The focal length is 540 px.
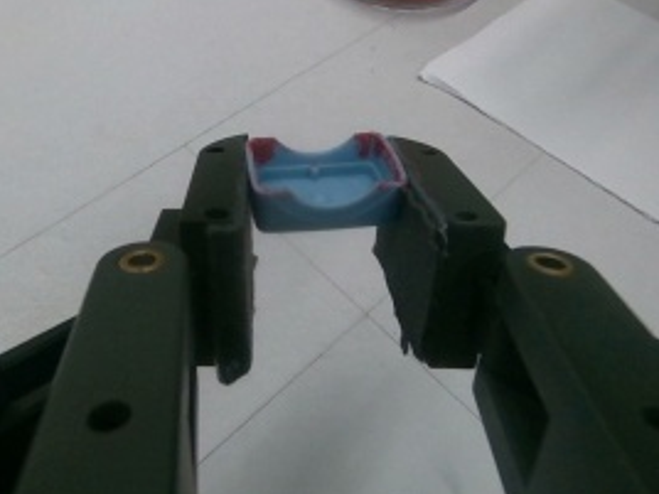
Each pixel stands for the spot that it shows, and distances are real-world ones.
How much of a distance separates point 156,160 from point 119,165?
0.044 ft

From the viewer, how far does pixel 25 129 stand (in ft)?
0.632

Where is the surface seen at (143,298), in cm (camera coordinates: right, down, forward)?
(-2.4, 0.7, 6.8)

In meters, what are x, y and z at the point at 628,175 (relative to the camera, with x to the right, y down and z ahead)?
(0.107, -0.026, 0.201)

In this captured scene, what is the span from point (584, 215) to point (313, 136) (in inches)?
3.87

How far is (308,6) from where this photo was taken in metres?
0.245

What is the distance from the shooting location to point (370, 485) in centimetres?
13.8

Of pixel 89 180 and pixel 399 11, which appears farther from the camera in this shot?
pixel 399 11

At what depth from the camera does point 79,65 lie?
0.701 feet

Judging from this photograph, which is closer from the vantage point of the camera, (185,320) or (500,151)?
(185,320)

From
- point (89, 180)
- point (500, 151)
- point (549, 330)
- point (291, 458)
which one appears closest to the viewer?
point (549, 330)

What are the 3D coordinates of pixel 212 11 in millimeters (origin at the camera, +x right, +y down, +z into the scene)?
(-54, -109, 239)

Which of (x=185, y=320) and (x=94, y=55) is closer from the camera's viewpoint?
(x=185, y=320)

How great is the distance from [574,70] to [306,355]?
0.557ft

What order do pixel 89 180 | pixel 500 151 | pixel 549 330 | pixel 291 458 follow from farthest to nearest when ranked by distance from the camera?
pixel 500 151
pixel 89 180
pixel 291 458
pixel 549 330

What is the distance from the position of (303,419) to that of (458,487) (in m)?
0.042

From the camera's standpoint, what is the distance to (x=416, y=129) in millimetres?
207

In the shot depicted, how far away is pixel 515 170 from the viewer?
0.199 meters

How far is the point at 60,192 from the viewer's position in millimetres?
178

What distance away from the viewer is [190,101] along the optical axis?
0.677 feet

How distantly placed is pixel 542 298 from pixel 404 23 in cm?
20.3

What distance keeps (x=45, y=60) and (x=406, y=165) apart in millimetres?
196

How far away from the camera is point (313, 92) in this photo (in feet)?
0.702
